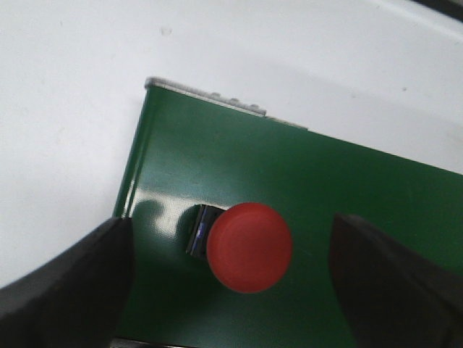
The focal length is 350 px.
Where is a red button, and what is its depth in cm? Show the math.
Location: (249, 243)
Edges: (249, 203), (249, 292)
Span in the image = 292 − 203 = 89 px
Actual span ≈ 4.0 cm
Depth = focal length × actual span ÷ span in the image = 350 × 4.0 ÷ 89 = 15.7 cm
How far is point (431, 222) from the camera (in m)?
0.255
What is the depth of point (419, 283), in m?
0.075
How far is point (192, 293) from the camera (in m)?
0.212
